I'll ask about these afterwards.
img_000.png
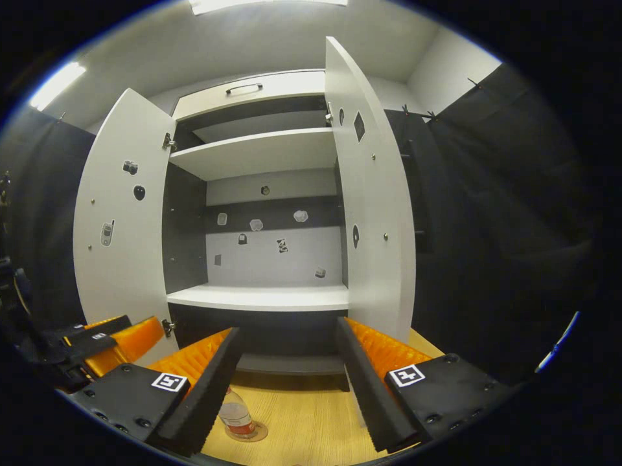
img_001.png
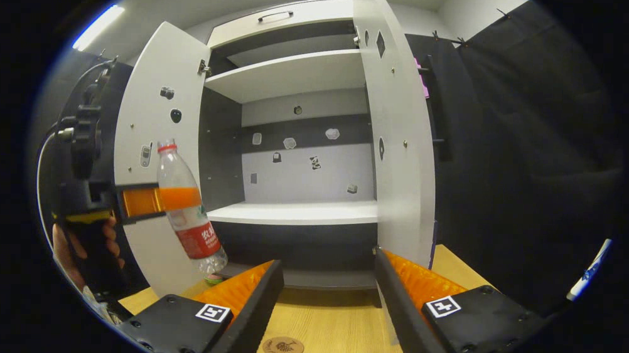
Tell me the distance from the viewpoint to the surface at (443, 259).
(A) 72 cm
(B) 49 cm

(A)

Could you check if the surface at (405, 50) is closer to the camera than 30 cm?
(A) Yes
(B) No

(A)

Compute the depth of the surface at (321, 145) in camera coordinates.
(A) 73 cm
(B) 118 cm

(A)

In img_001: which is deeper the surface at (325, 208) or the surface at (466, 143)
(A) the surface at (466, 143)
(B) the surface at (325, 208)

(A)

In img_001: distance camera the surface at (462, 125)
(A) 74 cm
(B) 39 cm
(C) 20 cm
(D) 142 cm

(A)

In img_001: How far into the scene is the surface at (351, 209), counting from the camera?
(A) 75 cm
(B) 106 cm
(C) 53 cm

(C)

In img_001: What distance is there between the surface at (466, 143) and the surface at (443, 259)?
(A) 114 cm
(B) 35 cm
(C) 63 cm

(C)

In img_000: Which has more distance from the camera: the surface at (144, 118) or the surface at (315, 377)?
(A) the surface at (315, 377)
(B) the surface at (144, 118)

(A)

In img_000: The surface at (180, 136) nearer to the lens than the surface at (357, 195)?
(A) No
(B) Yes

(A)

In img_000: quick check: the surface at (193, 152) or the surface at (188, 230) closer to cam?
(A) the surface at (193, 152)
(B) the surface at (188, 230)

(A)

